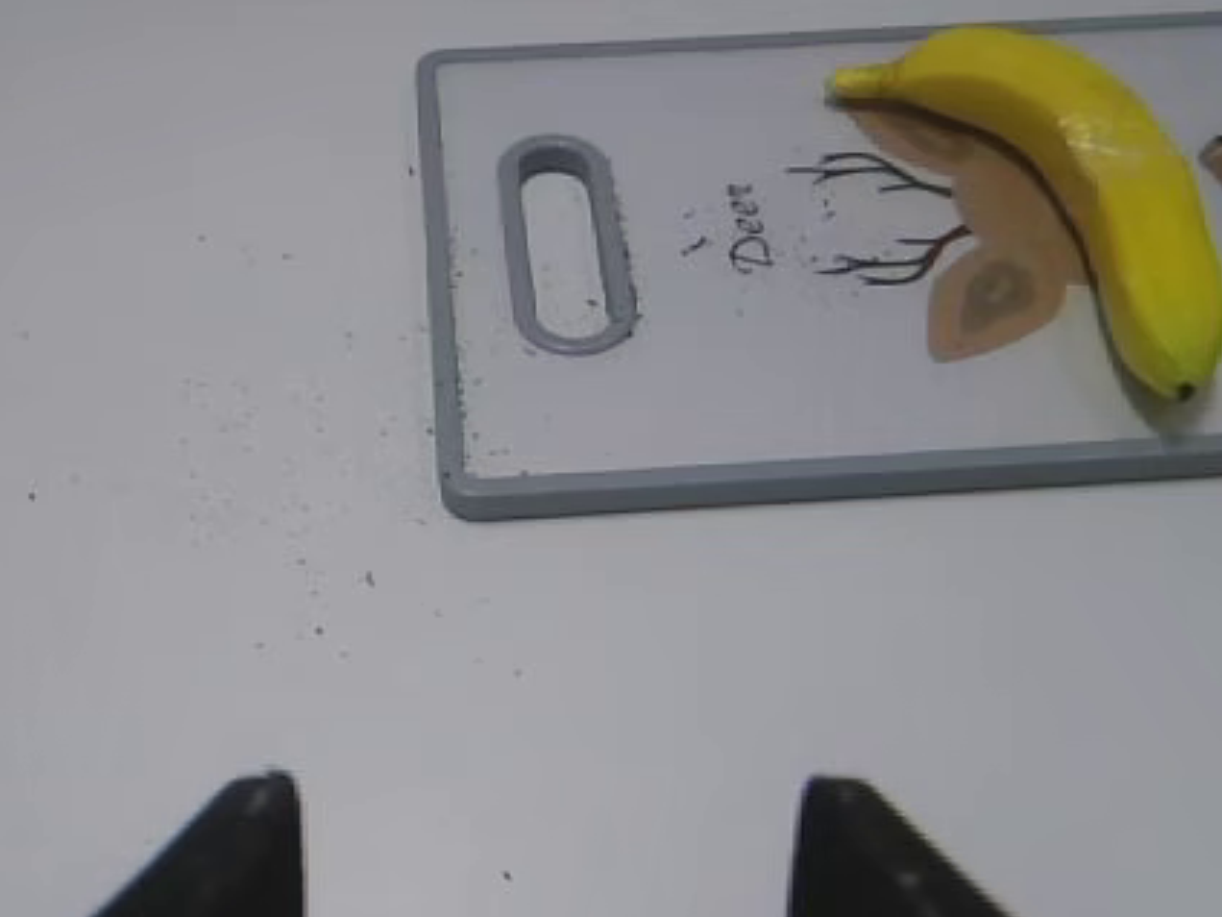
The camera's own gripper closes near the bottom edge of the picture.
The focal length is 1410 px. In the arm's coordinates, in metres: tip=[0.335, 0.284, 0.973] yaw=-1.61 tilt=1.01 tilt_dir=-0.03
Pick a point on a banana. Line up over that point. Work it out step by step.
Banana: at (1010, 85)
Going straight down, the gripper lands: below the image
Offset right in the image ≈ 0.160 m
Offset up in the image ≈ 0.365 m
Image right, in the arm's axes = (cos(yaw), sin(yaw)) = (cos(-1.61), sin(-1.61)) = (-0.039, -0.999)
Image up, in the arm's axes = (-sin(yaw), cos(yaw)) = (0.999, -0.039)
Move = offset right × image right + offset up × image up = 0.160 × (-0.039, -0.999) + 0.365 × (0.999, -0.039) = (0.358, -0.174) m
New position = tip + move = (0.335, 0.284) + (0.358, -0.174) = (0.693, 0.110) m
Length of the move = √(0.358² + (-0.174)²) = 0.398 m
Lined up to begin with (within 0.02 m)? 0.398 ≥ 0.02, so no
